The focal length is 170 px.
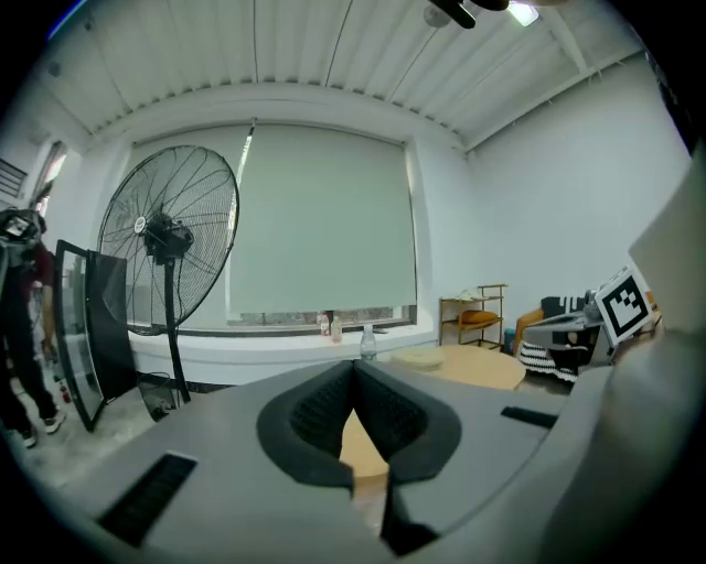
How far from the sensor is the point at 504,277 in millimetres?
1719

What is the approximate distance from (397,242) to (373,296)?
64.1cm

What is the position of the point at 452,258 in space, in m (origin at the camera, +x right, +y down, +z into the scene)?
(1.128, -0.206, 1.681)

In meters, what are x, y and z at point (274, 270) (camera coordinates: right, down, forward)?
(-0.663, -0.056, 1.375)

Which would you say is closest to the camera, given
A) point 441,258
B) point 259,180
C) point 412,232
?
point 259,180

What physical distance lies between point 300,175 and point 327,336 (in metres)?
1.574

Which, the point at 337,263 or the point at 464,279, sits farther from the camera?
the point at 464,279

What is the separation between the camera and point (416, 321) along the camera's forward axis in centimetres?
178.9

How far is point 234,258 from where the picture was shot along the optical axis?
50.29 inches

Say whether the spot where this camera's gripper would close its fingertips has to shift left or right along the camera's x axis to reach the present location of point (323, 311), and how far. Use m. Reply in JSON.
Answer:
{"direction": "left", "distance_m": 0.253}

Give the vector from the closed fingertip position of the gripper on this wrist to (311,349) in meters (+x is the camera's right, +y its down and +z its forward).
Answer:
(-0.310, 0.512, 1.105)

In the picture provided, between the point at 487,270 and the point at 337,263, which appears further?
the point at 487,270

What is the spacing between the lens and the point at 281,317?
144.9cm

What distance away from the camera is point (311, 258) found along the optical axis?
1.476 meters

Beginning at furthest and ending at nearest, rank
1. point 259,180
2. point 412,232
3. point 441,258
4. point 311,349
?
point 412,232 → point 441,258 → point 259,180 → point 311,349

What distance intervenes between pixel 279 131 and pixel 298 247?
4.545 feet

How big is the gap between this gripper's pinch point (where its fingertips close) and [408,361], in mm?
612

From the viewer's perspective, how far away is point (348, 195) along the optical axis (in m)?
1.608

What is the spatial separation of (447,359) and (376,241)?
1237mm

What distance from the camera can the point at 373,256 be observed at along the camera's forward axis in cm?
165.3

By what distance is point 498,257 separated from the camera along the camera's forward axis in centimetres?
179.9

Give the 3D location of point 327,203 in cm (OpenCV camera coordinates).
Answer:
(-23.0, -71.7, 154.0)

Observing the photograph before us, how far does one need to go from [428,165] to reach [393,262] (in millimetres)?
1288

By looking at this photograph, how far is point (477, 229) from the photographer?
1879 millimetres

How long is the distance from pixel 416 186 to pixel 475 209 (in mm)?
993

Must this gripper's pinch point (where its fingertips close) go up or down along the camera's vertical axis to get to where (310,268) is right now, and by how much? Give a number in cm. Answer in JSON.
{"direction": "up", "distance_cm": 13.1}

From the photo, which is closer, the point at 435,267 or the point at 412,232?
the point at 435,267
